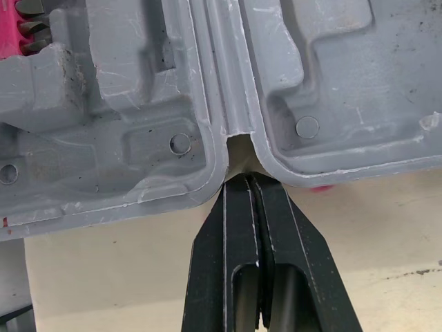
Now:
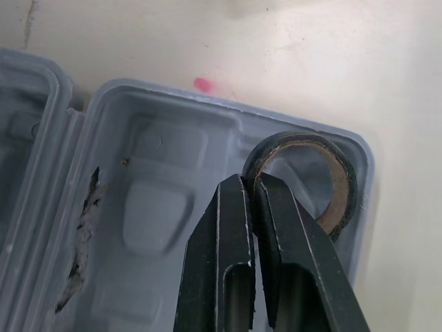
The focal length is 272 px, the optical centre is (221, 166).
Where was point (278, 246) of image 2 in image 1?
on the gripper
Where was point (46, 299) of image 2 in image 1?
out of view
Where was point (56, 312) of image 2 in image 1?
out of view
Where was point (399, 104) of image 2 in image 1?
out of view
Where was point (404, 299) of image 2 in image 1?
out of view
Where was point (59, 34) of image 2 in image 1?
out of view
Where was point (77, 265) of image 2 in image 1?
out of view
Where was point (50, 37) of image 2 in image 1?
out of view
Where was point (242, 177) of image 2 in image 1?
on the gripper
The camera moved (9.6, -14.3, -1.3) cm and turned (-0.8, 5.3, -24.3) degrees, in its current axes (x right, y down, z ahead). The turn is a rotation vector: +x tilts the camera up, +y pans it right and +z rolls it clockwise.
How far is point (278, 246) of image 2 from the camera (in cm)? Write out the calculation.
Same point in image 1: it moves with the camera, so can't triangulate
Estimated depth ≈ 6.1 cm
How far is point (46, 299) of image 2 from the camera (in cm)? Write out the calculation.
Same point in image 1: out of view, so can't triangulate
Estimated depth ≈ 10.7 cm
